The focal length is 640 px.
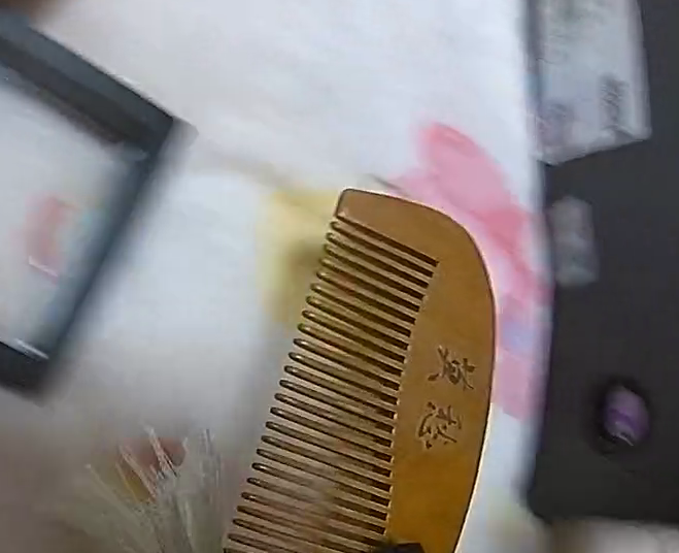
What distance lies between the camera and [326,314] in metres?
0.13

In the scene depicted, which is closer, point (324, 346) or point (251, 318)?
point (324, 346)

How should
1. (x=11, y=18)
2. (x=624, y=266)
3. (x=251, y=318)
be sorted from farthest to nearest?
(x=624, y=266) > (x=251, y=318) > (x=11, y=18)

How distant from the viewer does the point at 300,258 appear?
16.3cm

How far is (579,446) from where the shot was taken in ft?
0.61

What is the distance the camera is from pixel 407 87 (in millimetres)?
197

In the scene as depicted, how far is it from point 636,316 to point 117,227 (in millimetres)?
152

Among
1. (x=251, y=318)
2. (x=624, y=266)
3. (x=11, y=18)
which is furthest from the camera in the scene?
(x=624, y=266)

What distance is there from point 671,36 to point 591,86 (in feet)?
0.13

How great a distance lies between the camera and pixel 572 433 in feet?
0.62

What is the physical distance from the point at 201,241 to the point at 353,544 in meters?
0.08

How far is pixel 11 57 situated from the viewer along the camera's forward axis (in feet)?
0.41

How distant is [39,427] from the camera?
0.385ft

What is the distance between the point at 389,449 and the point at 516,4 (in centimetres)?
20.5

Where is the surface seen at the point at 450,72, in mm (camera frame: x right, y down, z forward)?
(39, -71, 210)

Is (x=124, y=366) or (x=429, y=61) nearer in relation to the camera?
(x=124, y=366)

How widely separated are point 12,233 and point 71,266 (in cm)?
1.5

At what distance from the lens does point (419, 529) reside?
122 mm

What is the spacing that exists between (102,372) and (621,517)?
0.495 ft

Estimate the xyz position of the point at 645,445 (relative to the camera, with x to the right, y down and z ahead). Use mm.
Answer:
(92, 46, 168)

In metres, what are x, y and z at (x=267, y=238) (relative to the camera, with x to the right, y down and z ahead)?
(-0.018, -0.010, 0.159)

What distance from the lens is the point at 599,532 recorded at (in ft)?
0.71

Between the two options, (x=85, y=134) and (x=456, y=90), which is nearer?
(x=85, y=134)
